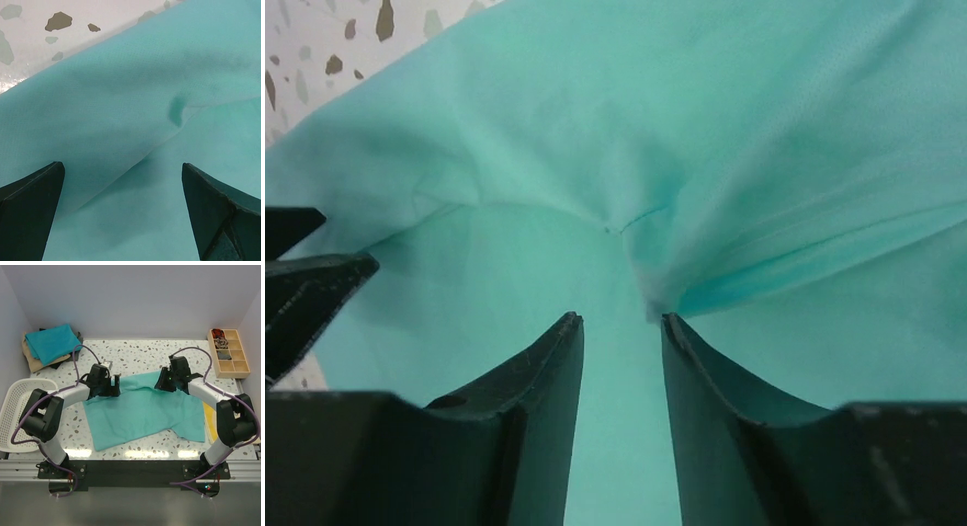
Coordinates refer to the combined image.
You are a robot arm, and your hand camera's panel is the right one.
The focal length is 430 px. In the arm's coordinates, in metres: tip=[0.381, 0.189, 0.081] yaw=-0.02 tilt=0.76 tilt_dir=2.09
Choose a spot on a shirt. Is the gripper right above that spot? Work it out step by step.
Shirt: at (726, 274)
Going straight down, the gripper lands at: (670, 286)
Offset right in the image ≈ 0.022 m
Offset up in the image ≈ 0.006 m
Image right, in the arm's axes = (cos(yaw), sin(yaw)) = (cos(-0.02), sin(-0.02)) = (1.000, -0.020)
Image up, in the arm's axes = (-sin(yaw), cos(yaw)) = (0.020, 1.000)
Move = offset right * image right + offset up * image up = 0.022 * (1.000, -0.020) + 0.006 * (0.020, 1.000) = (0.022, 0.006) m
Goal = tip + move = (0.381, 0.189) + (0.022, 0.006) = (0.403, 0.195) m
Length of the move = sqrt(0.022^2 + 0.006^2) = 0.023 m
Lined up (within 0.02 m)? 0.023 >= 0.02, so no
